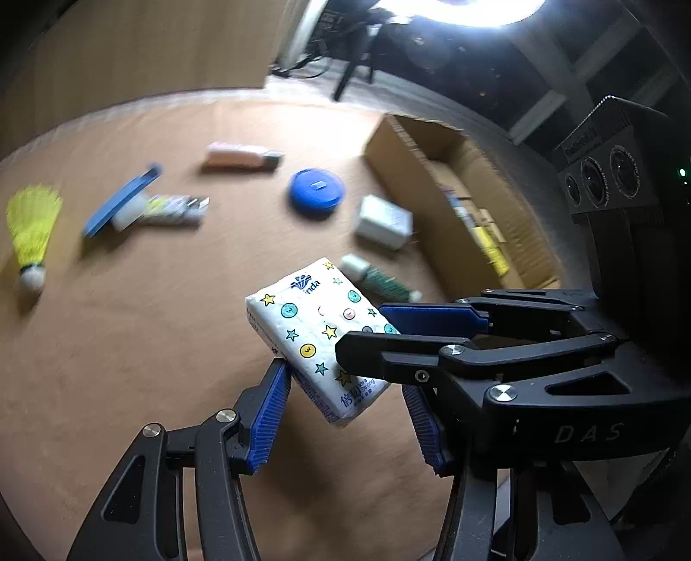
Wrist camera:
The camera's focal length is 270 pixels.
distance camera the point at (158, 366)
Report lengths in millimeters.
131 millimeters.
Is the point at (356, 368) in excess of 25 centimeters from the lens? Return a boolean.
False
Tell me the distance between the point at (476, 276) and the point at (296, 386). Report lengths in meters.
0.173 meters.
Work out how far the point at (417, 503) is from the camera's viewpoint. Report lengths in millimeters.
155 millimeters.
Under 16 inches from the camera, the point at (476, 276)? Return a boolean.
True
